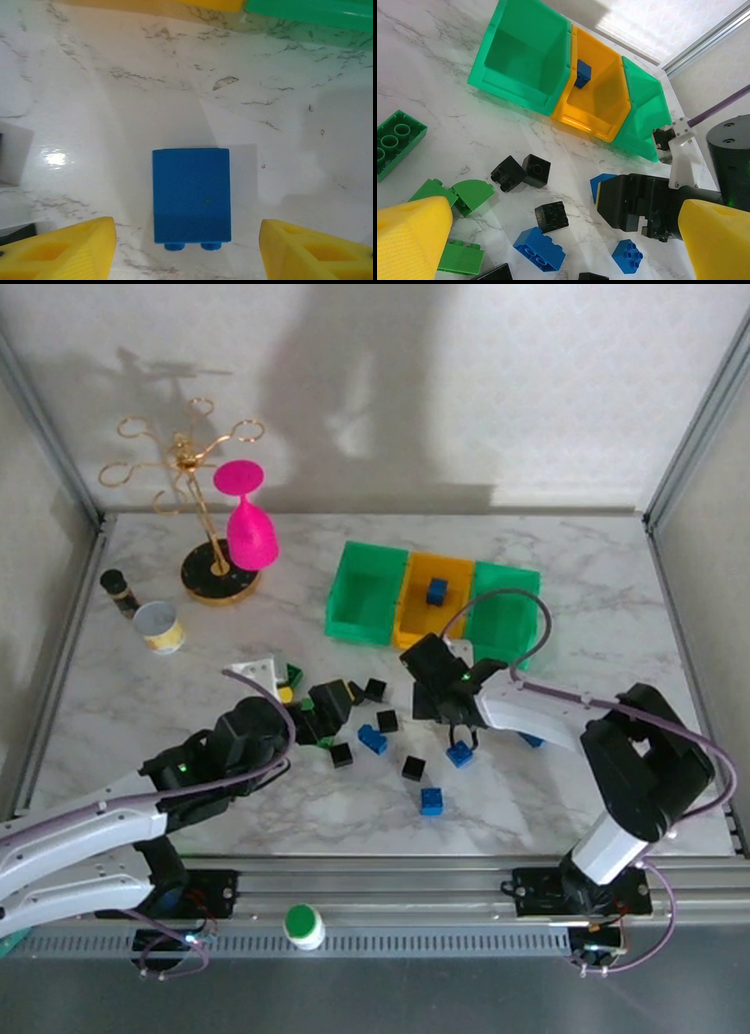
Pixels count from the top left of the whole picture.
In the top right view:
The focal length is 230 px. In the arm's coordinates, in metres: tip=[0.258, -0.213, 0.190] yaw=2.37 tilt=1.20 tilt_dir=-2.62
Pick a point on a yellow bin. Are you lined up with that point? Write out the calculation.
Yellow bin: at (606, 96)
Going straight down, the gripper lands at: (468, 250)
Error right in the image: about 0.185 m
Error up in the image: about 0.277 m
Image right, in the arm's axes = (cos(yaw), sin(yaw)) = (cos(2.37), sin(2.37)) = (-0.717, 0.697)
Image up, in the arm's axes = (-sin(yaw), cos(yaw)) = (-0.697, -0.717)
Move = error right * image right + error up * image up = 0.185 * (-0.717, 0.697) + 0.277 * (-0.697, -0.717) = (-0.326, -0.070) m
New position = tip + move = (0.258, -0.213) + (-0.326, -0.070) = (-0.068, -0.283) m
Distance to move = sqrt((-0.326)^2 + (-0.070)^2) = 0.333 m
Lined up (within 0.02 m)? 0.333 >= 0.02, so no
